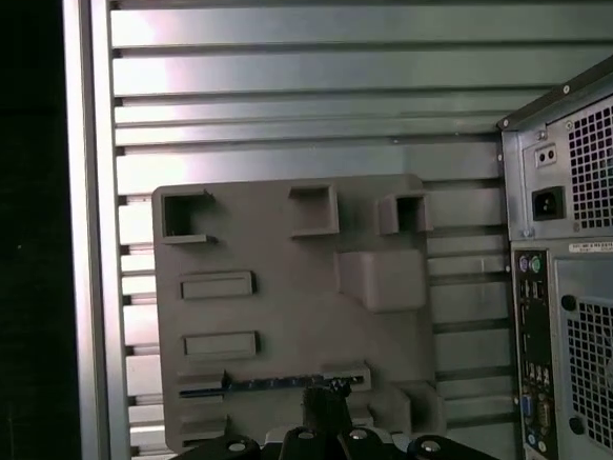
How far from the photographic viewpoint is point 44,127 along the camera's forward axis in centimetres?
110.4

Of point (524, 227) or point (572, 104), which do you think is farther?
point (524, 227)

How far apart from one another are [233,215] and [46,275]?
988 mm

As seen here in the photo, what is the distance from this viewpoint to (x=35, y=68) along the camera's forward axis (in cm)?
111.6

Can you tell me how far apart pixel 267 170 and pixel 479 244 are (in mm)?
187

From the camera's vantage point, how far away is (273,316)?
0.325 metres

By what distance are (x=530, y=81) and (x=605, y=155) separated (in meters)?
0.130

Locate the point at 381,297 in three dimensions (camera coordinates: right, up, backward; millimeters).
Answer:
(35, -32, -195)

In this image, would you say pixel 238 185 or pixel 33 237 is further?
pixel 33 237

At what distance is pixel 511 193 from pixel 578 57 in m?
0.140

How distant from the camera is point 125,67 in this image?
335mm

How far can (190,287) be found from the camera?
0.313 meters

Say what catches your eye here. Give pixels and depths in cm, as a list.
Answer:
- ram [269,382]: 31.4 cm

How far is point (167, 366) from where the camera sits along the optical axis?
31.7 cm

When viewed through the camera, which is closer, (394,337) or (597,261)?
(597,261)

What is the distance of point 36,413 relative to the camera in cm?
105.1

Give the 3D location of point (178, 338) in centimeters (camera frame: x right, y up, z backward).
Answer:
(-9.9, -8.4, -31.7)

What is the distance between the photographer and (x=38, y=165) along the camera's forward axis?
109.6cm
